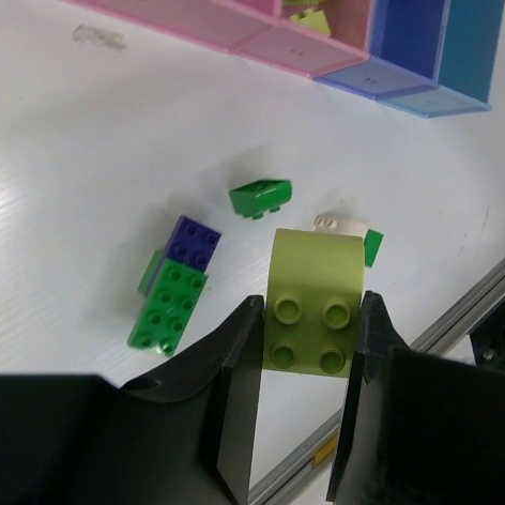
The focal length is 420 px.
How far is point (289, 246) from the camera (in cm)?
14.3
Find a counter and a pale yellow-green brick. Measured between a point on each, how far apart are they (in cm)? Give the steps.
Counter: at (66, 161), depth ≈ 27.0 cm
Pale yellow-green brick: at (315, 268), depth ≈ 13.9 cm
Difference in the image plane ≈ 17.1 cm
Depth difference = 27.0 - 13.9 = 13.1 cm
Total distance = sqrt(difference in the image plane^2 + depth difference^2) = sqrt(17.1^2 + 13.1^2) = 21.5 cm
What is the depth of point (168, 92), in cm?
29.7
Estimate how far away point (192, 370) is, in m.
0.086
